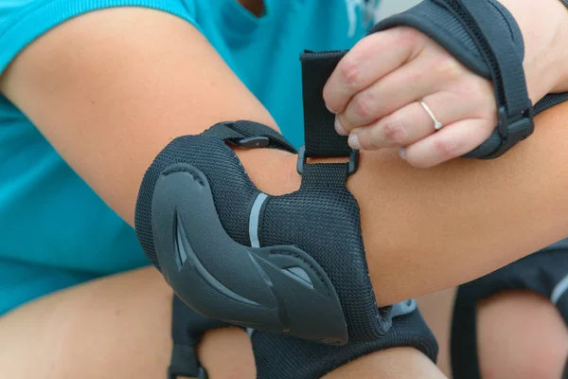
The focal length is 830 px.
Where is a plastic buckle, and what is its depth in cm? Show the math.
Location: (305, 159)
Edge pixels: (298, 160), (358, 161)
Apparent span = sqrt((358 - 298)^2 + (161 - 160)^2) = 60 px
Actual span: about 4.7 cm
Distance = focal length * actual span / apparent span = 830 * 4.7 / 60 = 65.0 cm
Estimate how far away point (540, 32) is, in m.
0.618
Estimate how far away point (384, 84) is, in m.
0.579
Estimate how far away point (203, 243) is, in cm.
65.0
